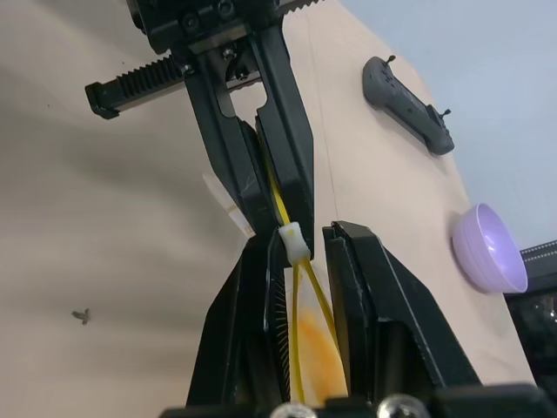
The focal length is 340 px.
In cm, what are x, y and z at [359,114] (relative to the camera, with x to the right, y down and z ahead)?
(11.7, -12.6, 46.4)

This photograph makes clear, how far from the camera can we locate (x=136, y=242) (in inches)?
7.59

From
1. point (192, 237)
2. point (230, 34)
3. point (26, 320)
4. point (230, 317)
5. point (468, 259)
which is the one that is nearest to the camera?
point (230, 317)

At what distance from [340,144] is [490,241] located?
10.40 inches

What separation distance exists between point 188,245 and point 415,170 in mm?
389

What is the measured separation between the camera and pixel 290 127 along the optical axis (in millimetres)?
110

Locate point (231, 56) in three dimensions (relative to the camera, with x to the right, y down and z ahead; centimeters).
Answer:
(-1.4, -5.1, 11.5)

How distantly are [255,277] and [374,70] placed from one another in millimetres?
498

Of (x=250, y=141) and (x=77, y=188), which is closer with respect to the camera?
(x=250, y=141)

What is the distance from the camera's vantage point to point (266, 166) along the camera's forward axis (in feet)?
0.368

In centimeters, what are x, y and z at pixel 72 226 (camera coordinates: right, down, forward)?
(-10.2, 1.0, 17.4)

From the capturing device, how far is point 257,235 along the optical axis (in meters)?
0.086

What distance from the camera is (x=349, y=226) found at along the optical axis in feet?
0.282

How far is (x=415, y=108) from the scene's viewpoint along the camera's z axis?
507mm

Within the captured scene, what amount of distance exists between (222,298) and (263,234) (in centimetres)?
2.0

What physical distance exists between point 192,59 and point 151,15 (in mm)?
17

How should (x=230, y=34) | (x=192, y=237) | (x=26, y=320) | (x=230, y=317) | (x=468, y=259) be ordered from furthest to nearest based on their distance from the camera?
(x=468, y=259) → (x=192, y=237) → (x=26, y=320) → (x=230, y=34) → (x=230, y=317)

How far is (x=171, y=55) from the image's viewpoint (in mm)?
115

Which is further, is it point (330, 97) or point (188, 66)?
point (330, 97)

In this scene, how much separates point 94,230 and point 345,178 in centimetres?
26.2

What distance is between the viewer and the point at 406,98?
1.630ft

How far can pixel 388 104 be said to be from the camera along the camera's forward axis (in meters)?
0.491

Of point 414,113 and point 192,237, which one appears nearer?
point 192,237
